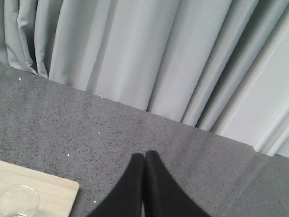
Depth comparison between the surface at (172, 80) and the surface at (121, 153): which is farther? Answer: the surface at (172, 80)
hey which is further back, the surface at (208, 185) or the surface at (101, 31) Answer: the surface at (101, 31)
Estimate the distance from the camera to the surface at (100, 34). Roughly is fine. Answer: about 640 mm
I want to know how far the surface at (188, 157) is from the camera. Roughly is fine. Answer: about 599 mm
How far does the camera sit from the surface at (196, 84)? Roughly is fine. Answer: about 673 mm
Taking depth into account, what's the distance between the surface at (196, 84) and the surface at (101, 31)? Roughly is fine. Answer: about 297 mm
